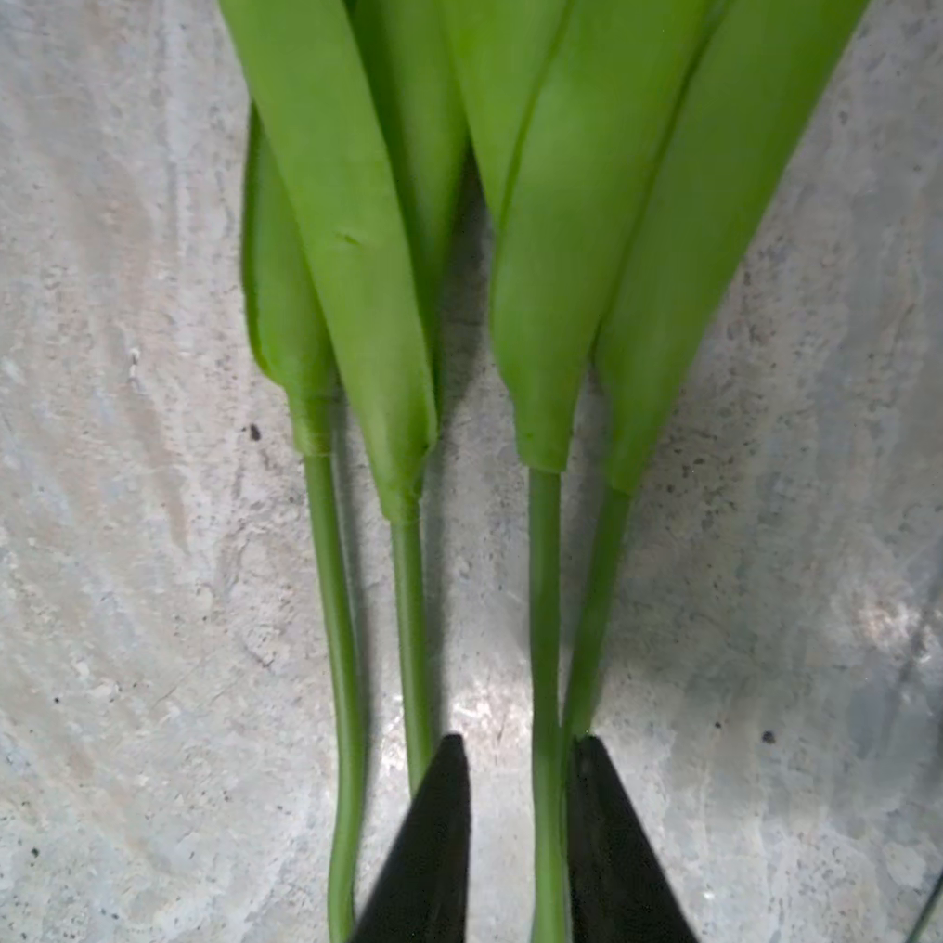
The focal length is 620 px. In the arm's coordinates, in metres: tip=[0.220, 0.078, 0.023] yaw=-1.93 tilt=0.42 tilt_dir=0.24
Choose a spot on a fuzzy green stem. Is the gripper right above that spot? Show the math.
Fuzzy green stem: pixel (317, 466)
Where the gripper would land: (539, 703)
Error right in the image ≈ -0.040 m
Error up in the image ≈ 0.039 m
Image right, in the arm's axes = (cos(yaw), sin(yaw)) = (cos(-1.93), sin(-1.93)) = (-0.352, -0.936)
Image up, in the arm's axes = (-sin(yaw), cos(yaw)) = (0.936, -0.352)
Move = error right · image right + error up · image up = -0.040 · (-0.352, -0.936) + 0.039 · (0.936, -0.352) = (0.051, 0.024) m
Target = tip + move = (0.220, 0.078) + (0.051, 0.024) = (0.271, 0.102) m
Distance to move = √(0.051² + 0.024²) = 0.056 m
Lined up (within 0.02 m)? 0.056 ≥ 0.02, so no
